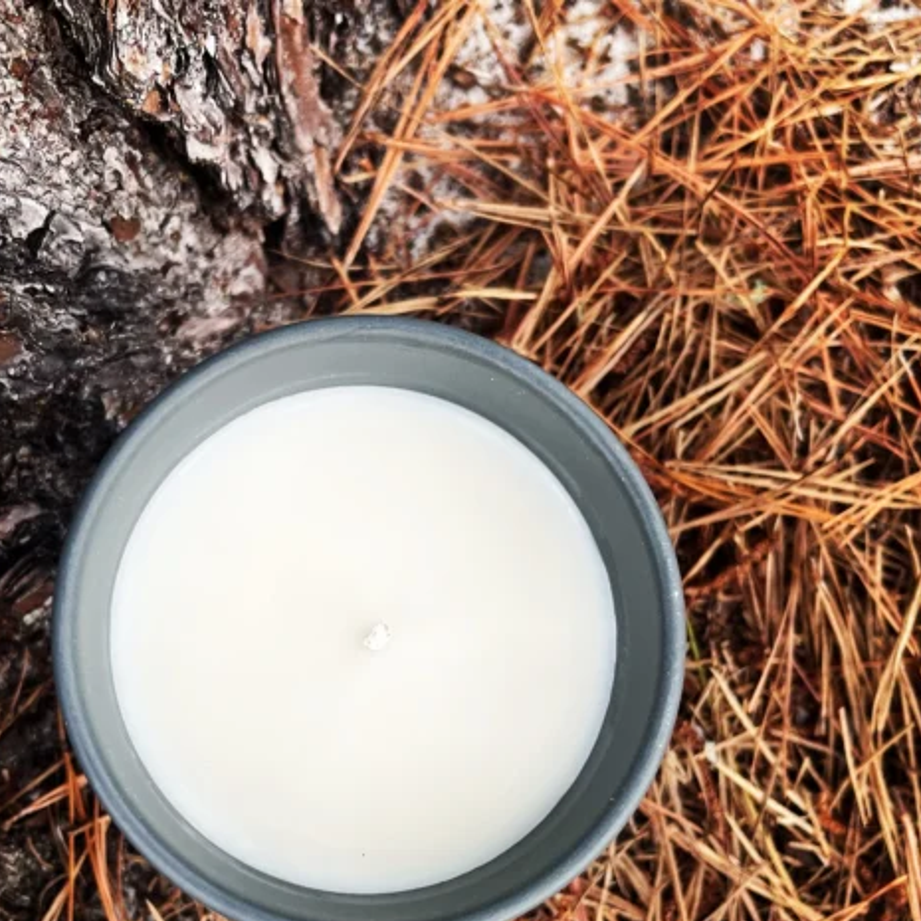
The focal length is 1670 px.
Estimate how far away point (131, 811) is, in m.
0.232
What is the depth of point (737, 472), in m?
0.279
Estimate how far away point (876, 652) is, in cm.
27.9
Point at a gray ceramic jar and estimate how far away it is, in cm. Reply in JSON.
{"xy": [565, 460], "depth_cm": 24.1}
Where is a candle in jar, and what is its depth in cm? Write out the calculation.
Pixel: (361, 640)
Edge pixels: (203, 442), (519, 838)
Size in the image = sqrt((519 - 203)**2 + (838 - 442)**2) = 507 px
Actual size ~ 7.3 cm
Depth = focal length * actual size / size in the image = 1670 * 7.3 / 507 = 24.0 cm
